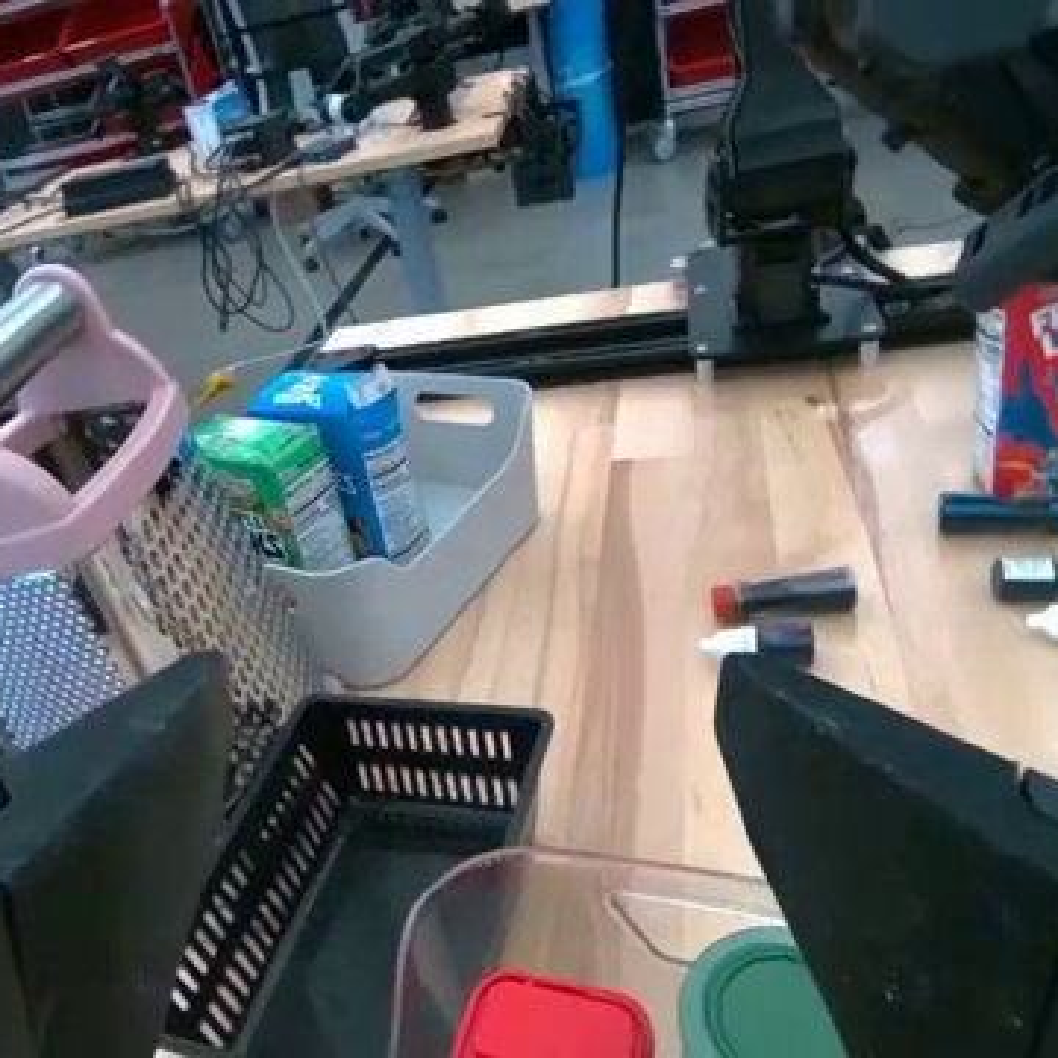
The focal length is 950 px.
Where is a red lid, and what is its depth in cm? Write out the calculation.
Pixel: (536, 1015)
Edge pixels: (468, 1015), (648, 1015)
Size in pixels = 648 - 468 = 180 px
Real size ≈ 4.6 cm
Distance from the camera = focal length * real size / size in pixels = 950 * 4.6 / 180 = 24.3 cm
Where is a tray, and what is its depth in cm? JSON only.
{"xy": [398, 789], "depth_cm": 41.7}
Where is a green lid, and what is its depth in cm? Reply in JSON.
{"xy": [756, 1015], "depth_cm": 20.6}
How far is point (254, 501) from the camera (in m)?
0.474
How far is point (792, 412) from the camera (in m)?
0.613
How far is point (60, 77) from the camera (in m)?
4.547
